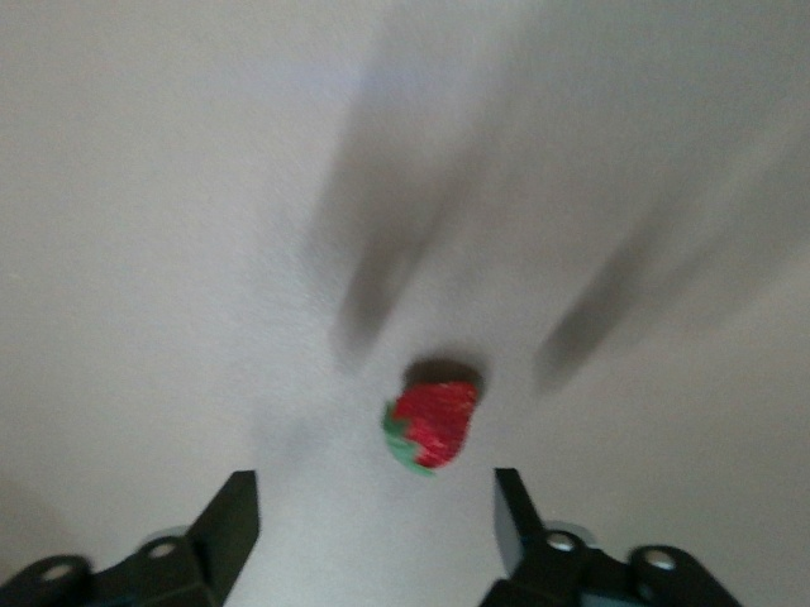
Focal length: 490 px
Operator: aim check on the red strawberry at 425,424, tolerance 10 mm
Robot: no
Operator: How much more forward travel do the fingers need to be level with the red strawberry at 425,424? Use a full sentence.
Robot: Along the tool axis, the red strawberry at 425,424 sits beyond the tool tip by 0.006 m.
